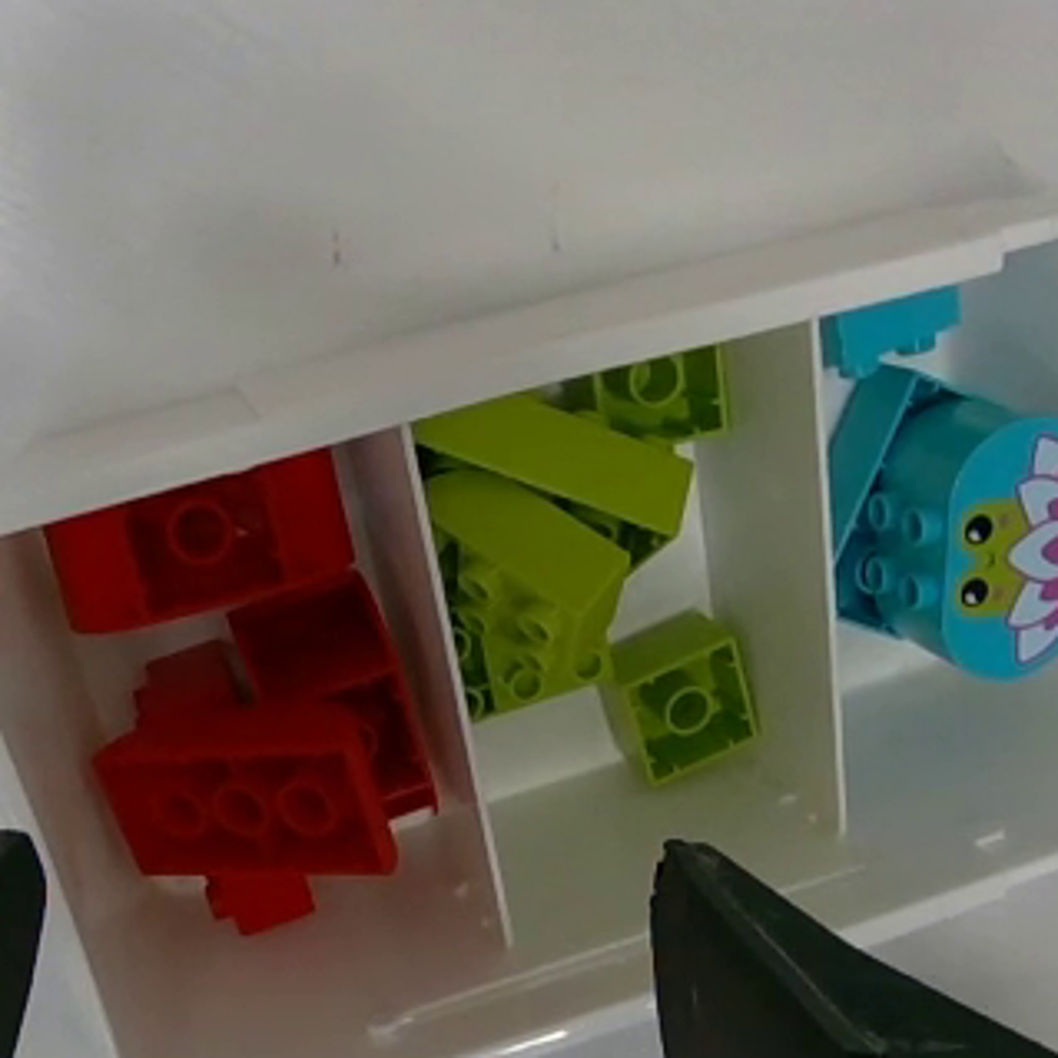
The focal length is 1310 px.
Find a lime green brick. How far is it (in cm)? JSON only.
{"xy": [678, 694], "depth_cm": 32.8}
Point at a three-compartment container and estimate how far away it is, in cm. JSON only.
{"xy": [903, 791], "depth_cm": 32.5}
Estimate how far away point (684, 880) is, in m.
0.128
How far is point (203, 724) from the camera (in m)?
0.279
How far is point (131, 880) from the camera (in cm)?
29.5
